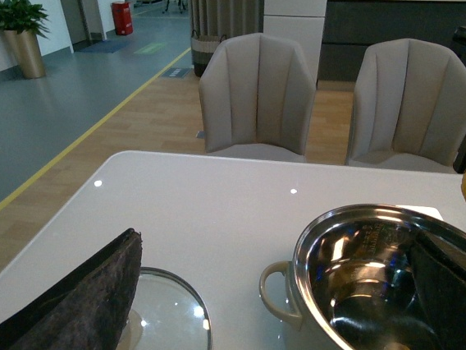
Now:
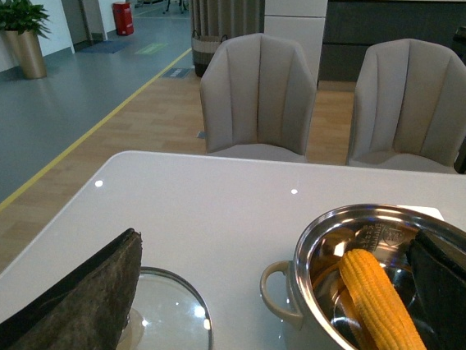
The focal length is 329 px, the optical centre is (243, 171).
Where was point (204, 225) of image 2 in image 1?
[203, 225]
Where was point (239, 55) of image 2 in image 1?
[239, 55]
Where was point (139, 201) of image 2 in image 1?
[138, 201]
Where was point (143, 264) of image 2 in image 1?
[142, 265]
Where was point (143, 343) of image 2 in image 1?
[142, 343]
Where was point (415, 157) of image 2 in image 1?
[414, 157]
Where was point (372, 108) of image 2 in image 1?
[372, 108]
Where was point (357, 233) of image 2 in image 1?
[356, 234]
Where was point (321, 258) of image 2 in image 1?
[320, 259]
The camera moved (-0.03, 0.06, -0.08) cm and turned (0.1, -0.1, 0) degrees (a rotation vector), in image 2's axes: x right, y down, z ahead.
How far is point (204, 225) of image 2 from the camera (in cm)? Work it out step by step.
Match in image 1: (203, 225)
Lens distortion: small
Corrected for the turn = (203, 225) rotated by (-0.1, 0.1, 0) degrees = (204, 226)
Disparity in y = 226 - 225 = 1 px, too small to triangulate
Estimated depth: about 62.8 cm
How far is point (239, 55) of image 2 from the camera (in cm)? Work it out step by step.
Match in image 1: (239, 55)
Lens distortion: small
Corrected for the turn = (239, 55) rotated by (-0.1, 0.1, 0) degrees = (240, 56)
Disparity in x = 240 - 239 = 1 px, too small to triangulate
Estimated depth: about 132.0 cm
